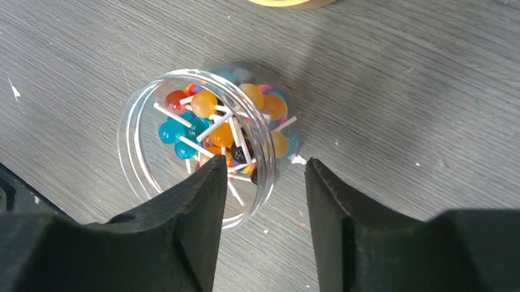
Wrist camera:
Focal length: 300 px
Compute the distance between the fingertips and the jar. 13.0 centimeters
